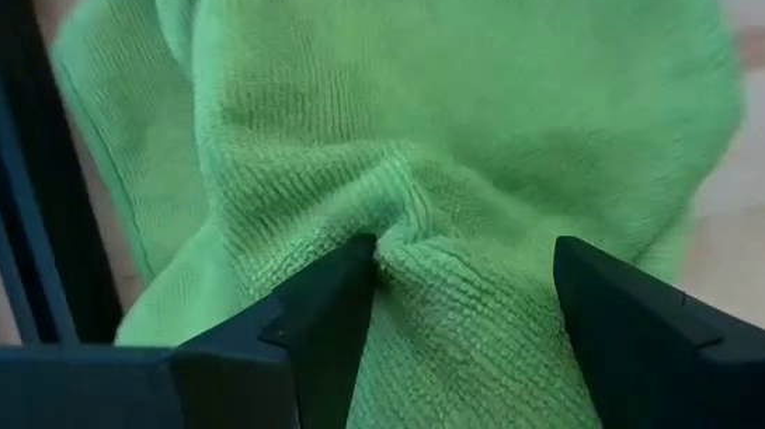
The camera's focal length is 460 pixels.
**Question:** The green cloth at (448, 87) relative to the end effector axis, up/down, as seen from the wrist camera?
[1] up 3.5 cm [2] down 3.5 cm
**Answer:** 1

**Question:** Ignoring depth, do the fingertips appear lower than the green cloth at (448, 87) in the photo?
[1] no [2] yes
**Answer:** 2

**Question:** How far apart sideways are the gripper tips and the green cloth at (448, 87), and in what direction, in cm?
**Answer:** left 0.4 cm

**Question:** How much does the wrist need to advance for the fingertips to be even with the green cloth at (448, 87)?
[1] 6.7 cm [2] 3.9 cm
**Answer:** 2

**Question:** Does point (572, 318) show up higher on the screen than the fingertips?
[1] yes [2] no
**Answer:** 2

